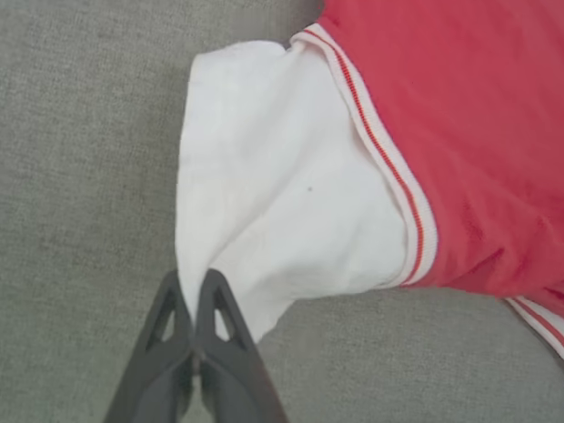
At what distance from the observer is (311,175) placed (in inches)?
6.57

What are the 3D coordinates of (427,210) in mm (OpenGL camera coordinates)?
(59, 1, -197)

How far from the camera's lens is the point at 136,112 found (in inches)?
7.00

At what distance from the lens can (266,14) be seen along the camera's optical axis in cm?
22.2

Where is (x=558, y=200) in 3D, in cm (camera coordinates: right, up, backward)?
(14.1, 0.6, -25.5)

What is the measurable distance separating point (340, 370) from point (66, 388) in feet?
0.379

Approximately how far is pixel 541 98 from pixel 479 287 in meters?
0.116

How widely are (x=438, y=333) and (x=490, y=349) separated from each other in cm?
3.2

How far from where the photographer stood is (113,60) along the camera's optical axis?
0.177m

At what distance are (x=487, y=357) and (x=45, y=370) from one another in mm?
206

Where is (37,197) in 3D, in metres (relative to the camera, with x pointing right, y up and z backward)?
(-0.091, 0.005, -0.155)

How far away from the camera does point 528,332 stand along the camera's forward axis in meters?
0.252

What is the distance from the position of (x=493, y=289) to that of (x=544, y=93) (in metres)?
0.118

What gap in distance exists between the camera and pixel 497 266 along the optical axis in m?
0.222

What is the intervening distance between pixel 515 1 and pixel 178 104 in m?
0.204

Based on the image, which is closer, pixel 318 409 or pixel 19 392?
pixel 19 392

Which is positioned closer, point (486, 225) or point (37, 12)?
point (37, 12)

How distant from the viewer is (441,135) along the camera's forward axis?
0.734ft

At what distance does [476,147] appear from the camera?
23.3cm

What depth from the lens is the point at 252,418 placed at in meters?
0.064

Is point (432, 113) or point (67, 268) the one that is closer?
point (67, 268)
